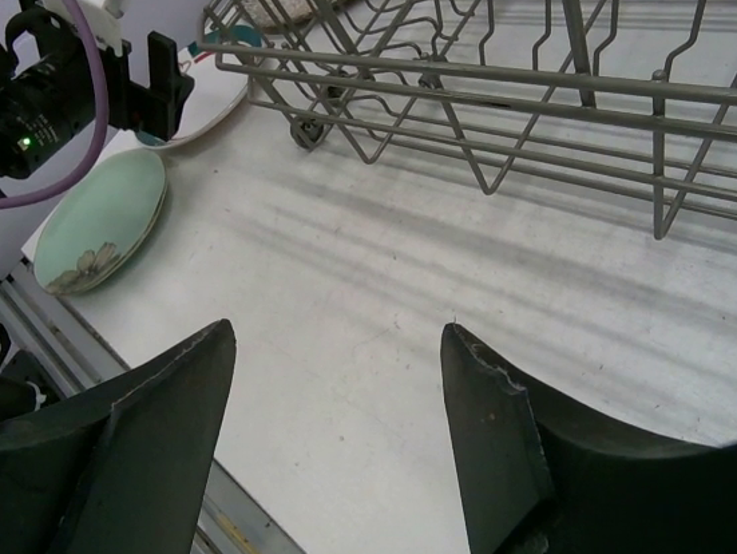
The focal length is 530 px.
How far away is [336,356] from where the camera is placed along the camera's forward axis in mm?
389

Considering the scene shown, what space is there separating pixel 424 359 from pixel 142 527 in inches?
11.07

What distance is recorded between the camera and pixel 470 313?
359 mm

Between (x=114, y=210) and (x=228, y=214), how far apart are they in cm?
17.8

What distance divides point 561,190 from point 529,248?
1.94 inches

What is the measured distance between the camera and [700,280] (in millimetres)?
304

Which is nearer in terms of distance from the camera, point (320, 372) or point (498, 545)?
point (498, 545)

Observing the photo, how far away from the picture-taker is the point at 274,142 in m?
0.547

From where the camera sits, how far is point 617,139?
370 millimetres

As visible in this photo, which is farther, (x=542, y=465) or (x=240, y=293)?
(x=240, y=293)

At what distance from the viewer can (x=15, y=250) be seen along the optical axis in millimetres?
707

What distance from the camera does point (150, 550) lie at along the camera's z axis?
0.090m

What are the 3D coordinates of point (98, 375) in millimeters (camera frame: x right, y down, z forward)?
(-266, 97, 508)

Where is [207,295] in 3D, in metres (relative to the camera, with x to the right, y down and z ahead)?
(-0.149, 0.017, 0.483)

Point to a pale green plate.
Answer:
(98,222)

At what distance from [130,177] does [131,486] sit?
608 mm

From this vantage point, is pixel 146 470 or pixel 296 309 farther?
pixel 296 309

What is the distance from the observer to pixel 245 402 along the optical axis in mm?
406
